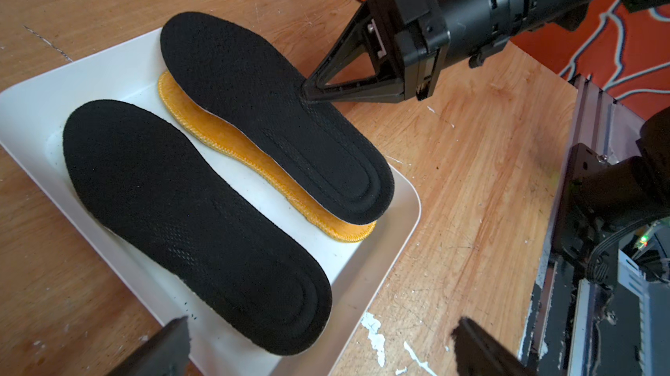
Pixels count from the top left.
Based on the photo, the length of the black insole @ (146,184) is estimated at 0.23 m.
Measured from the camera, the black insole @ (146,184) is 0.19 m away.
